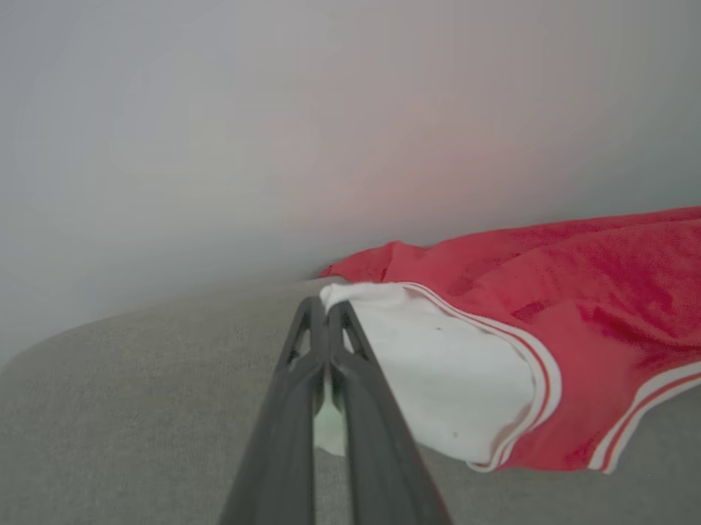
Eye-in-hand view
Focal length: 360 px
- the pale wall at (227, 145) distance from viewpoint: 29.6 centimetres
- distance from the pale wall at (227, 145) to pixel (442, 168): 20.2 centimetres
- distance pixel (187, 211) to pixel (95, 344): 14.4 centimetres
